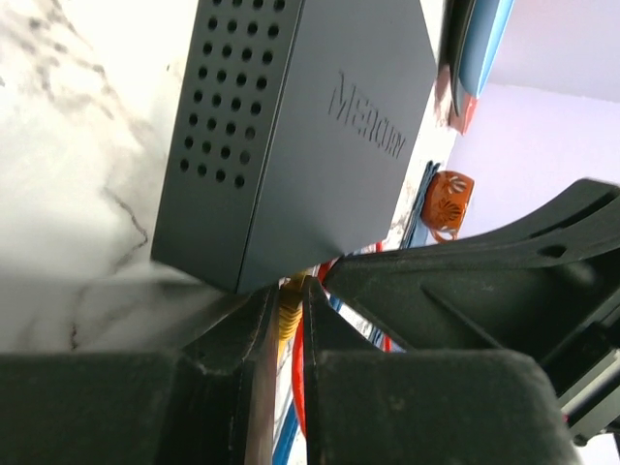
Comparing the spot at pixel [522, 351] with the spot at pixel [75, 87], the nearer to the camera is the spot at pixel [75, 87].
The distance of the spot at pixel [586, 360] from the spot at pixel [553, 205] is about 65 millimeters.
The spot at pixel [549, 184] has a depth from the camera of 722 millimeters.
The straight-line distance between the spot at pixel [537, 290] and the spot at pixel [75, 87] is 152 millimeters.
In this image, the depth of the spot at pixel [537, 290] is roughly 140 millimeters.
The spot at pixel [335, 227] lies at roughly 134 millimeters from the camera.
Measured from the camera, the spot at pixel [553, 205] is 159 millimeters away.
